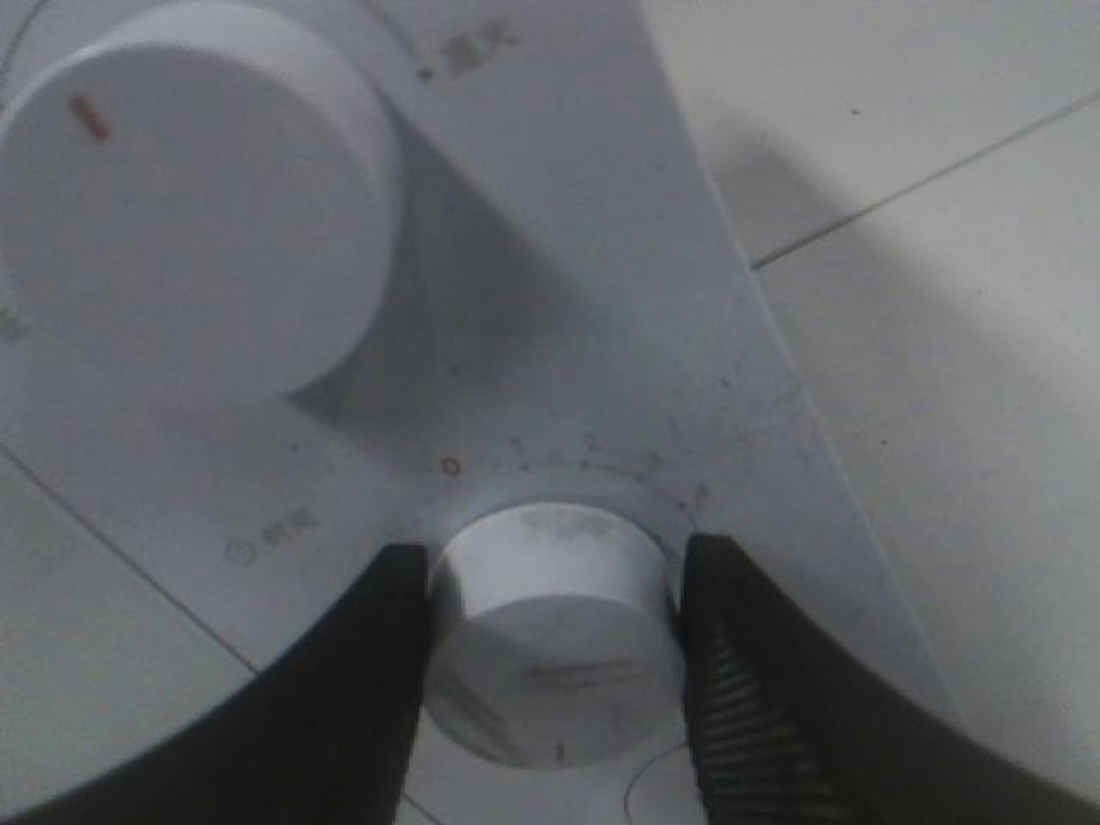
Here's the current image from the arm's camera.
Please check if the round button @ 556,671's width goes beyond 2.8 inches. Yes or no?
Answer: no
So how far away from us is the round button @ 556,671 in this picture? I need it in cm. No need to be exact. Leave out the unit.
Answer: 11
